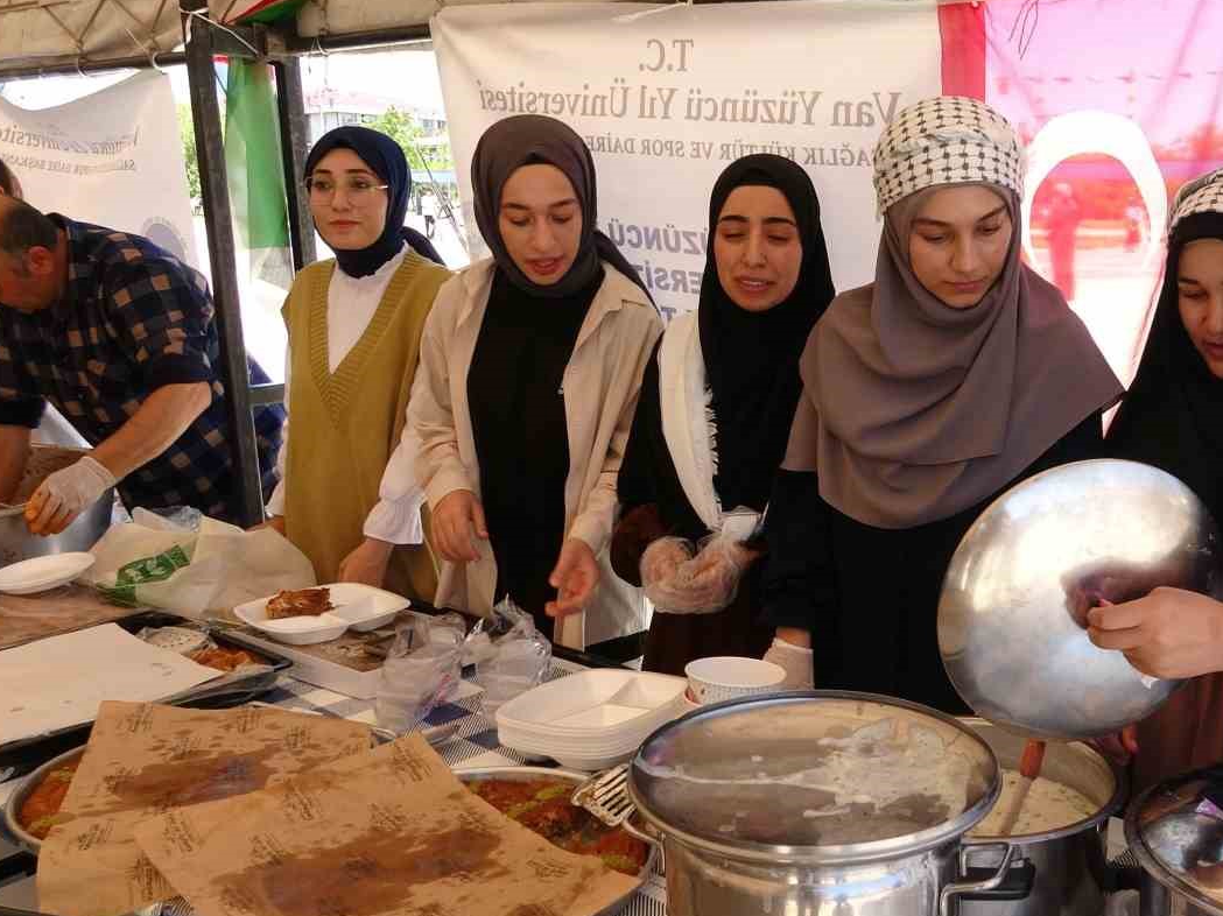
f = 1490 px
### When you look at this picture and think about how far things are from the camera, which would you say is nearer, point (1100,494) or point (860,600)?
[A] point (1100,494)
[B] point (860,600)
A

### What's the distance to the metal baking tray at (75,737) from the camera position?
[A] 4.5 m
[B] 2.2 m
B

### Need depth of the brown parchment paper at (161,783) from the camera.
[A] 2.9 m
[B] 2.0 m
B

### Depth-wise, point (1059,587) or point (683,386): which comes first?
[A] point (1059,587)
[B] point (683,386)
A

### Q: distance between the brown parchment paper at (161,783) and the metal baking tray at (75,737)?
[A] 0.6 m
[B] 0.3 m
B

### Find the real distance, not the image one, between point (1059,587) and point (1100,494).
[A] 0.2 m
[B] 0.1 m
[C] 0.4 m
B

